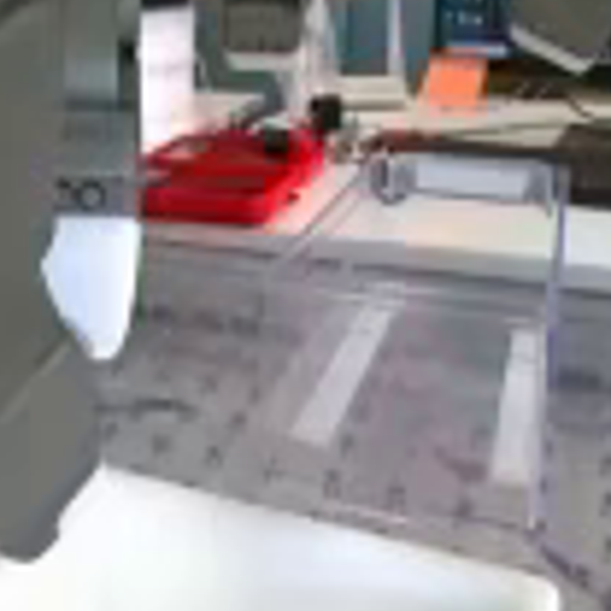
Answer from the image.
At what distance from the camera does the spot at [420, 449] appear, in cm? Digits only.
31.8
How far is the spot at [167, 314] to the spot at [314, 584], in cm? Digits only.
28.2
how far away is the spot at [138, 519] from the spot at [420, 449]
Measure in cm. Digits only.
17.2
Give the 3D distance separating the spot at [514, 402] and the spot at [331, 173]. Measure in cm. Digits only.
66.8
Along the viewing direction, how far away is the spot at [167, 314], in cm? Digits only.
42.7
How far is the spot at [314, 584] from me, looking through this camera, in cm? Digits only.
15.8
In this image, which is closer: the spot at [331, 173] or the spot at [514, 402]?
spot at [514, 402]
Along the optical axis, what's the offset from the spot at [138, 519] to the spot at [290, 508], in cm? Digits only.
12.1
